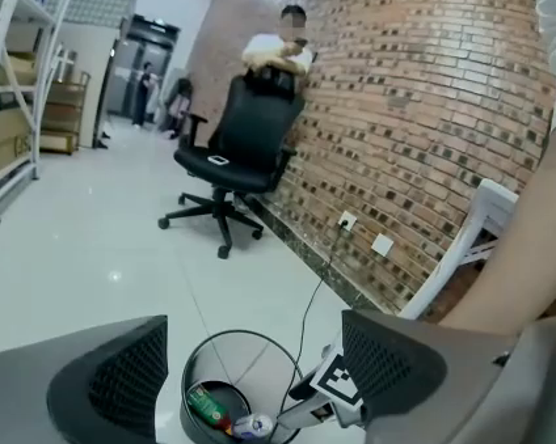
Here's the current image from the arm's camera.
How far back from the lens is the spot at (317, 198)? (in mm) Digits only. 1317
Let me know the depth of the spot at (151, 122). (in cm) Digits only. 405.1
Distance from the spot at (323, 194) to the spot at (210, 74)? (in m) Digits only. 3.477
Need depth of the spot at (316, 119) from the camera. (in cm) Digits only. 132.3
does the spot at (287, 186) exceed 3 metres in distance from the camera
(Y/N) N.
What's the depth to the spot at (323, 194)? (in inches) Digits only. 50.6
